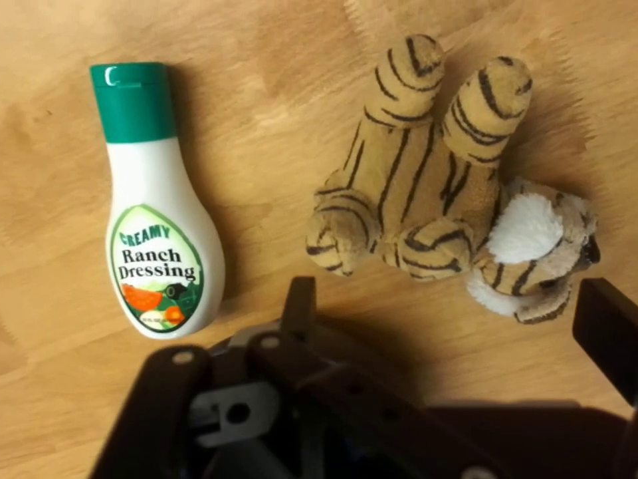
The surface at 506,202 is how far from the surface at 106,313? I'd say 27.3 cm.
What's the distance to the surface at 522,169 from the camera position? Maybe 23.9 cm.
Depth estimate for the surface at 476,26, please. Roughly 22.4 cm.
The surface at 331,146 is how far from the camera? The depth is 26.2 cm.
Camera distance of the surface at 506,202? The camera is 21.2 cm from the surface at 506,202.
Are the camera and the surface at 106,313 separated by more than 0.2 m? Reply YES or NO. YES
